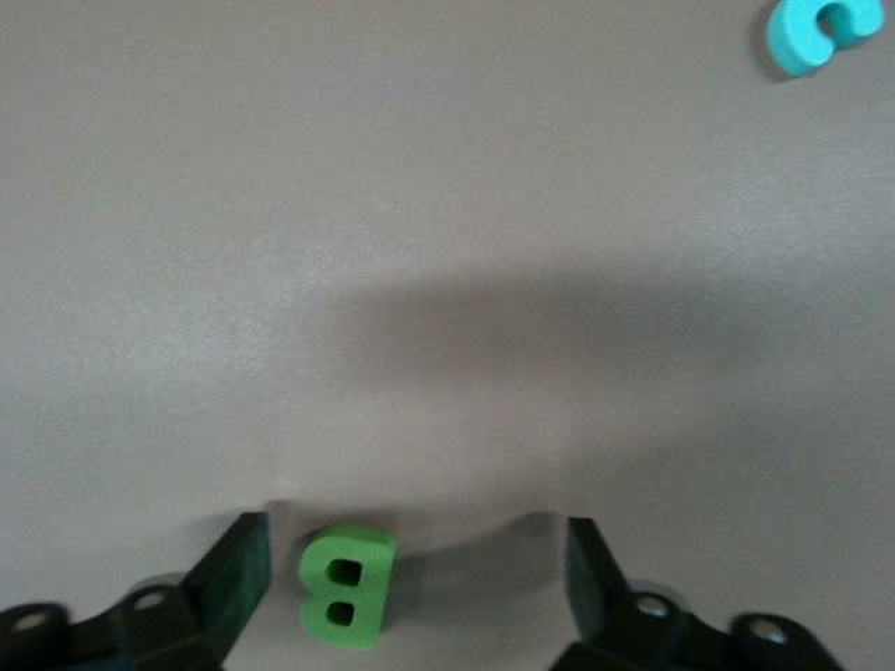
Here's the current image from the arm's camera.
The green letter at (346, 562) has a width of 24 millimetres.
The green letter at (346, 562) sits 153 millimetres from the camera.
